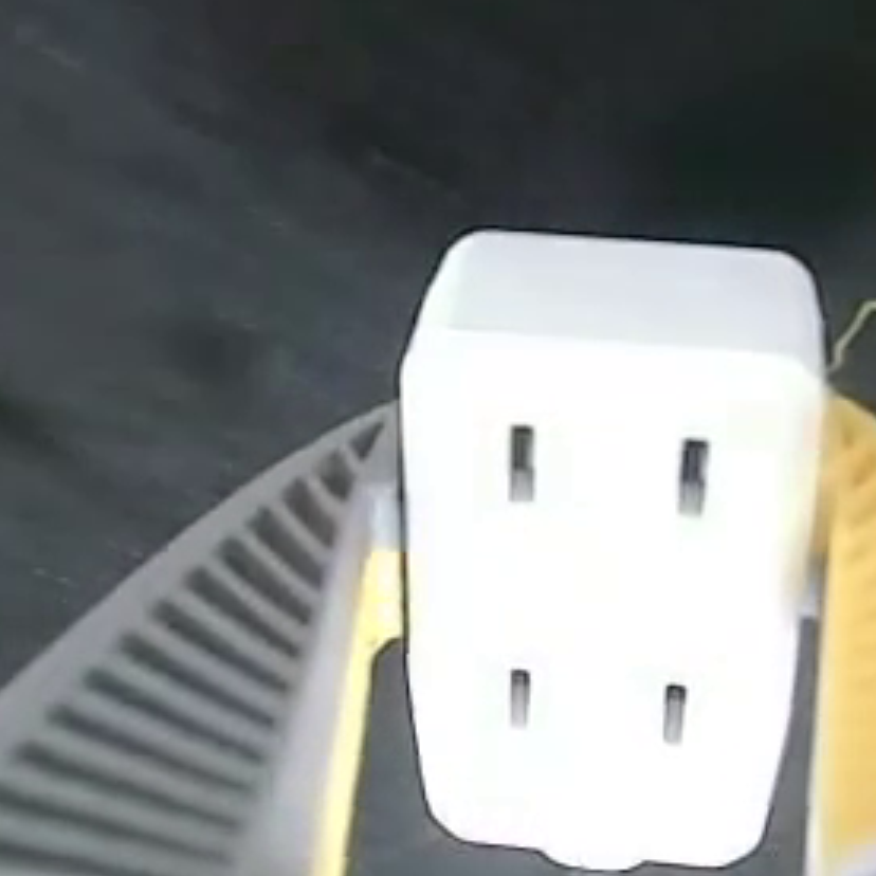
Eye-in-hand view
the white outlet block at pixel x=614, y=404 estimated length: 55 mm
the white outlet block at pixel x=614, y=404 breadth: 32 mm
